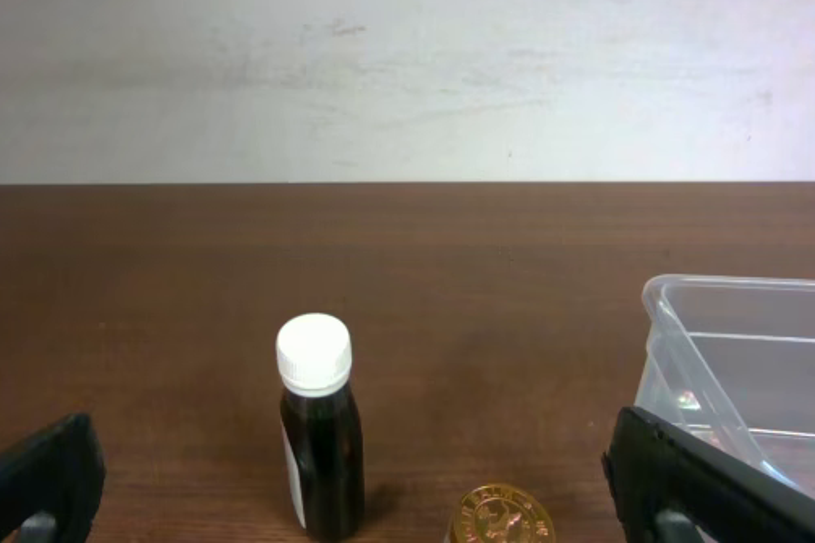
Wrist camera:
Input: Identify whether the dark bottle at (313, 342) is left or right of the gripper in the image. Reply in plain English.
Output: Easy: left.
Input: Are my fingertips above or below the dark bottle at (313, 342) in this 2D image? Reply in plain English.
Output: The fingertips appear below the dark bottle at (313, 342) in the 2D image.
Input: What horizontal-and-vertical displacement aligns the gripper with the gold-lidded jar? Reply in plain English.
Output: Approximately 5.6 cm right and 11.1 cm down.
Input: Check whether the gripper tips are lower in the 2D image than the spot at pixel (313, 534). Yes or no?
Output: No.
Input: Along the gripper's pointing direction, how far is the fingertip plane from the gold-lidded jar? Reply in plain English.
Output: Roughly 6.8 cm ahead of the tips.
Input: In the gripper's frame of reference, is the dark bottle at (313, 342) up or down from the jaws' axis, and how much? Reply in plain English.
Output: Go 5.1 cm down.
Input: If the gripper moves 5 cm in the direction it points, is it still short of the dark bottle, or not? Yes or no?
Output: yes
